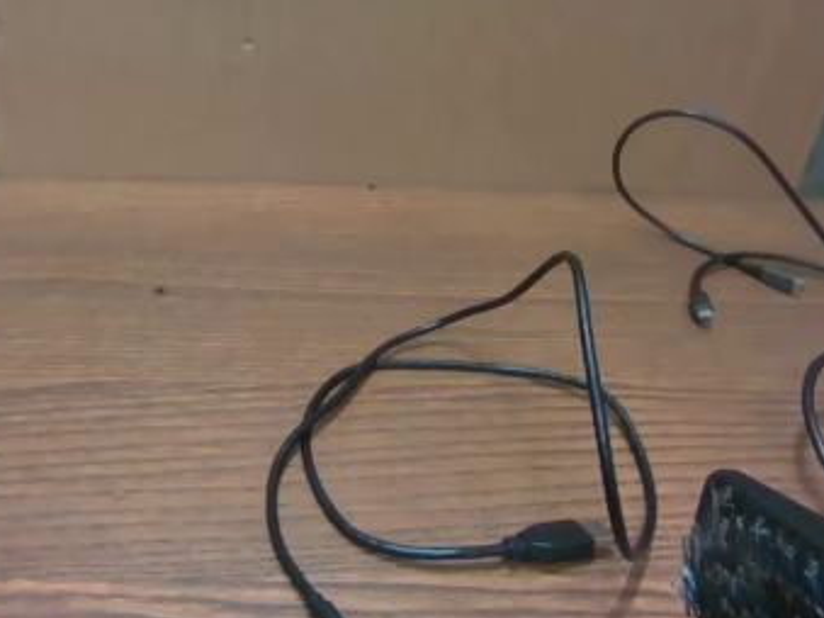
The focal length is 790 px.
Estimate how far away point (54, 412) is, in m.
0.374
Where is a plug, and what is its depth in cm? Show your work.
Location: (552, 541)
Opposite edges: (503, 547), (595, 538)
Span in the image = sqrt((595 - 503)**2 + (547 - 538)**2) = 92 px
Actual span ~ 3.8 cm
Depth = focal length * actual span / span in the image = 790 * 3.8 / 92 = 32.6 cm
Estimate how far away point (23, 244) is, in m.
0.522
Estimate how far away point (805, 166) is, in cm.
66.2
